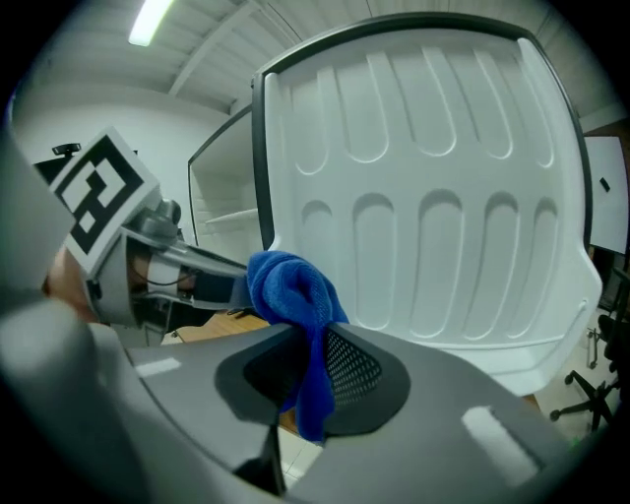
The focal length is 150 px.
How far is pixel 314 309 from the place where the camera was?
0.308ft

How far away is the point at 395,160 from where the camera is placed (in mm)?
110

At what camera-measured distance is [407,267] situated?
0.127m

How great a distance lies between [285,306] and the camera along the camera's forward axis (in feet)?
0.300

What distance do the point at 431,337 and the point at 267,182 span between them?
264mm

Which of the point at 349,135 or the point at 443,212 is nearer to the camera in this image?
the point at 443,212

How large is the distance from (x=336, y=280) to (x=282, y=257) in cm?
8.2

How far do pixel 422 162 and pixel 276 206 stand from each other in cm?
15.0

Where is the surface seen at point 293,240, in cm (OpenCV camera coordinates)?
(-2.8, -1.0, 17.2)

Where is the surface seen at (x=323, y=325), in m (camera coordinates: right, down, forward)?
(0.004, 0.053, 0.097)

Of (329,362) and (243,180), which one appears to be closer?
(329,362)

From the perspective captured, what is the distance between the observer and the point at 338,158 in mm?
133

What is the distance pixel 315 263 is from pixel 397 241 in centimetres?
9.2

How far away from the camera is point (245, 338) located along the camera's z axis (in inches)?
2.74

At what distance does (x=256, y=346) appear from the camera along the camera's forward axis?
0.065m

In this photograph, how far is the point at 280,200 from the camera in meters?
0.158

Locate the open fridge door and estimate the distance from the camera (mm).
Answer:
[433,187], 101 mm

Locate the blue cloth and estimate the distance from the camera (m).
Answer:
[291, 291], 0.094 m

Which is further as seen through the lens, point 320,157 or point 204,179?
point 204,179
